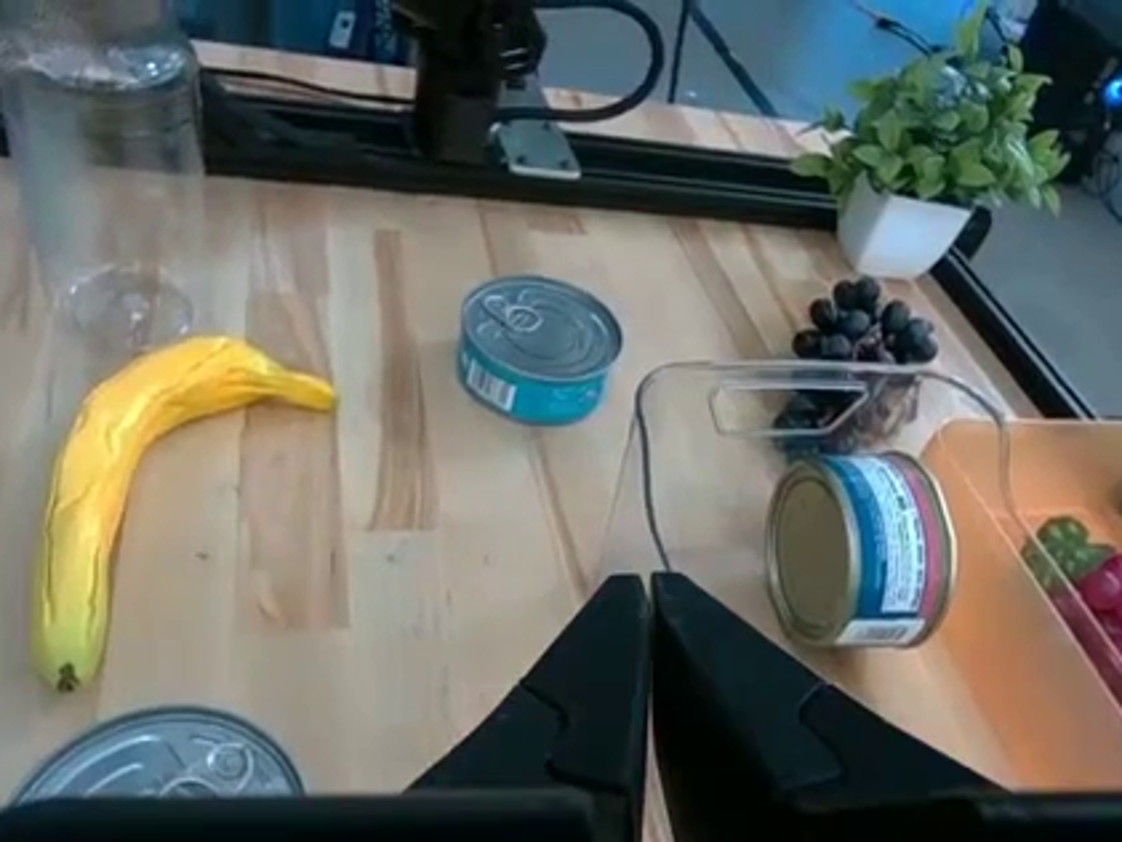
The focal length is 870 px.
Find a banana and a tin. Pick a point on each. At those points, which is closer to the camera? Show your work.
Banana: at (209, 374), depth ≈ 38.1 cm
Tin: at (542, 334), depth ≈ 45.0 cm
Depths: 38.1 < 45.0
Closer to the camera: banana
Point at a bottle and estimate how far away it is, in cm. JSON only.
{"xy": [97, 70], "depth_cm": 32.2}
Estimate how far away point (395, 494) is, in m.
0.395
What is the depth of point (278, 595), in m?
0.346
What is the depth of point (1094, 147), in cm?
322.7
